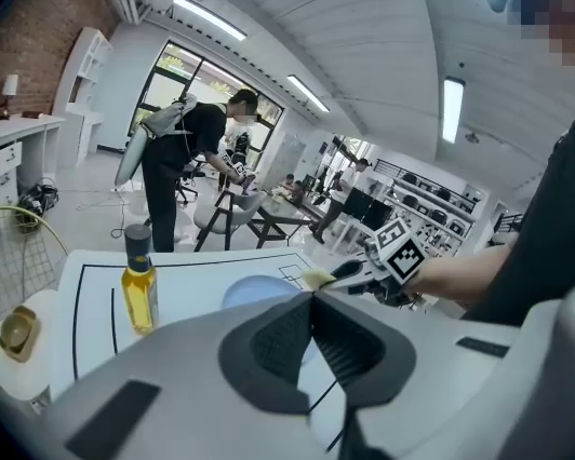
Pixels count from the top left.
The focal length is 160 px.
Operator: i need the depth for the sponge at pixel (316,280)
A rough figure will do. Spell it out.
Robot: one foot
Operator: Depth of pixel (361,72) from the viewer? A rough figure will do. Spell it out.
Robot: five feet
Operator: Which is at a greater distance from the camera, pixel (359,211) or the plate at pixel (253,291)?
Robot: pixel (359,211)
Operator: Let me know the depth of pixel (439,200). A rough figure will do. Spell it out.
Robot: seven feet
Operator: Which one is closer to the lens, pixel (333,233) or pixel (303,146), in this image?
Robot: pixel (333,233)
Operator: Which lies at a shorter distance from the camera: pixel (369,199) or pixel (290,99)?
Robot: pixel (369,199)
Operator: What's the distance between pixel (361,72) and pixel (359,211)? A rough figure will do. Spell it out.
Robot: seven feet
Operator: Please estimate how far pixel (290,99) lies from the plate at pixel (253,291). A rough figure will do. Spell it out.
Robot: sixteen feet
